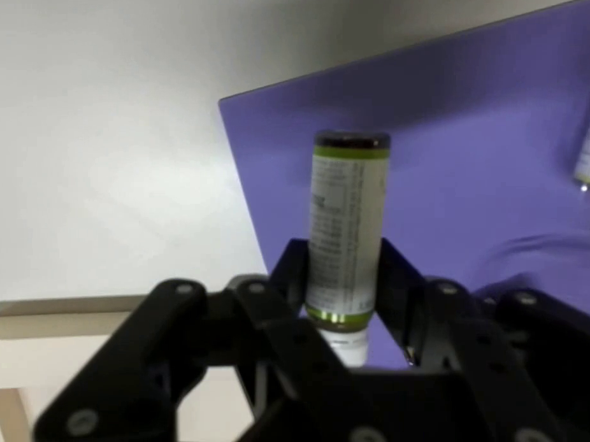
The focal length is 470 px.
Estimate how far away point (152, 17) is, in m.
0.23
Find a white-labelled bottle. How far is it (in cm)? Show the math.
Location: (346, 199)
Opposite edges: (308, 245), (379, 250)
Apparent span = √((379 − 308)² + (250 − 245)²) = 71 px
True span ≈ 2.3 cm
Distance from the camera = focal length × true span ÷ apparent span = 470 × 2.3 ÷ 71 = 15.2 cm
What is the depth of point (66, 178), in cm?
25.9
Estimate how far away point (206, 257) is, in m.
0.28
